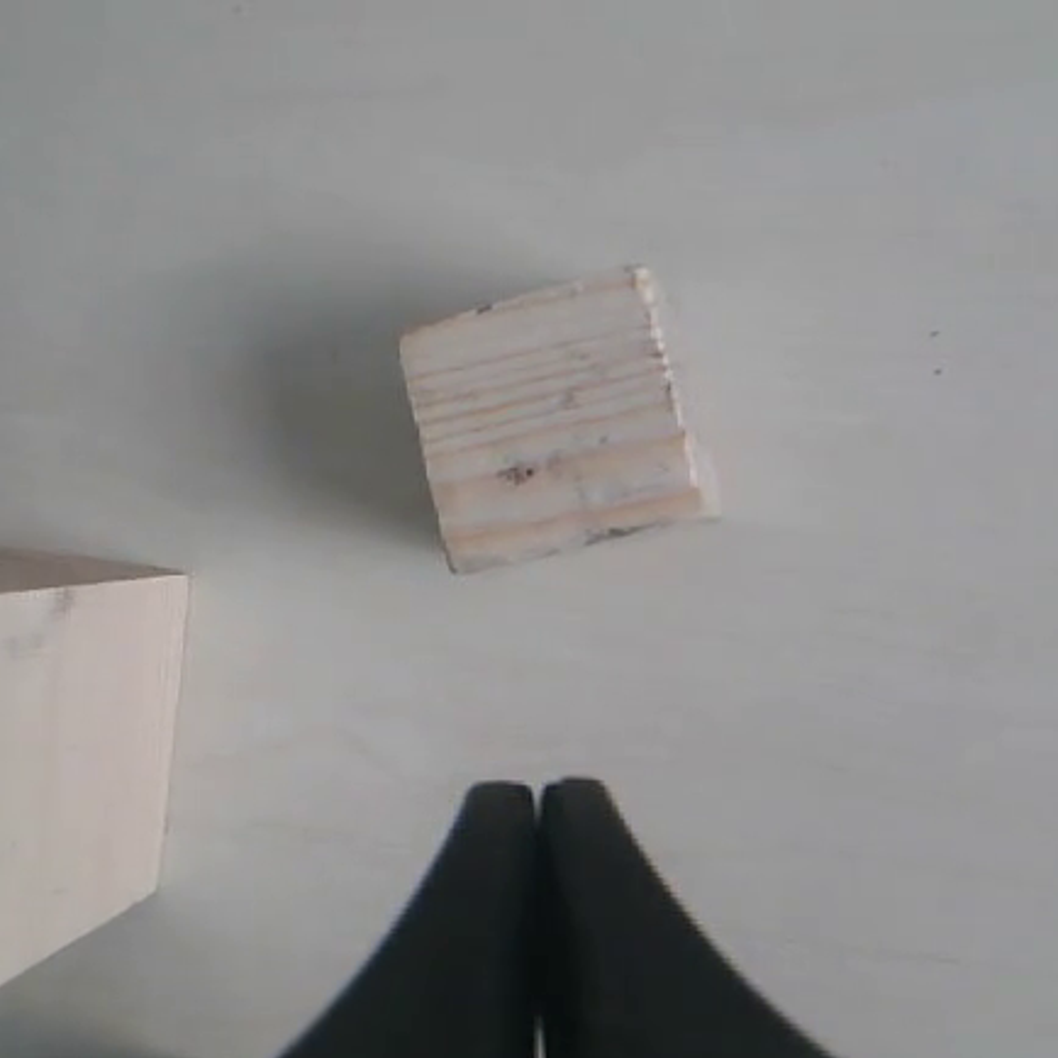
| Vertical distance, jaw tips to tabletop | 6 inches. |
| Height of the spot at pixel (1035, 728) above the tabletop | 0 inches. |
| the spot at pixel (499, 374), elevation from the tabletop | 2 inches. |
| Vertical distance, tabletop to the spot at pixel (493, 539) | 2 inches. |
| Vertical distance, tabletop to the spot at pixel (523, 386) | 2 inches. |
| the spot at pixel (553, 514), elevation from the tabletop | 2 inches. |
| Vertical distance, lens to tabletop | 10 inches. |
